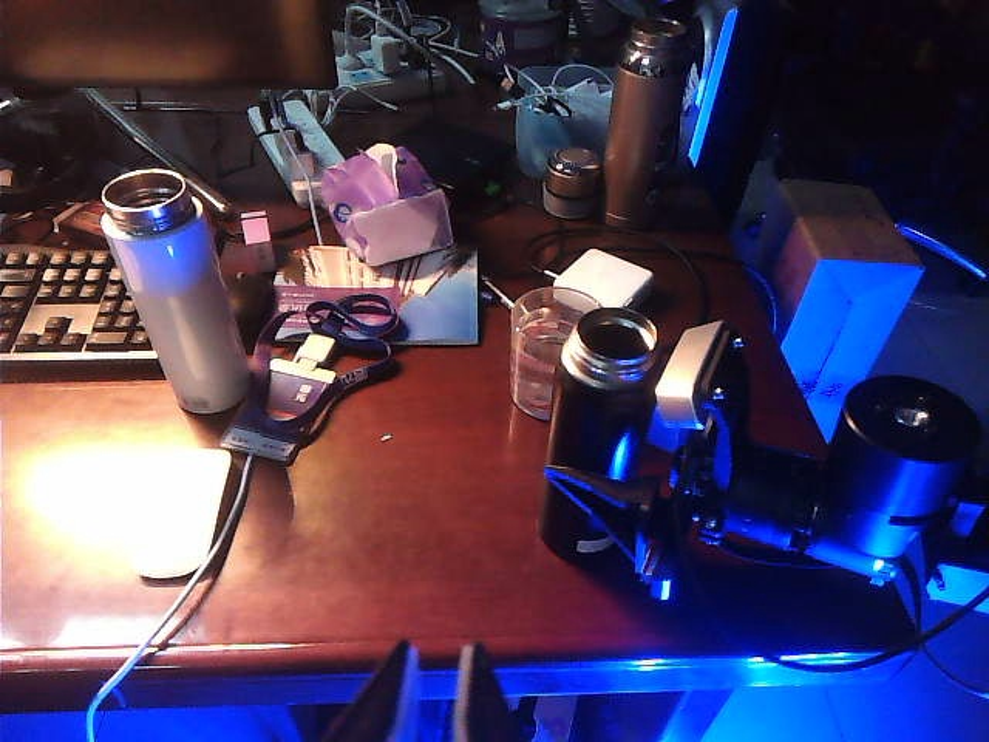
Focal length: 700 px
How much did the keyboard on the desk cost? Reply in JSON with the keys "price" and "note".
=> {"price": null, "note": "The photo can't show what the keyboard cost."}
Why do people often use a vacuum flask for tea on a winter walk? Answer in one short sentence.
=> It keeps the tea hot for hours.
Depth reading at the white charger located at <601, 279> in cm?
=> 72.1 centimetres.
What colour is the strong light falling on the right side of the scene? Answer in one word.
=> Blue
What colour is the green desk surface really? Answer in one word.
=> Brown
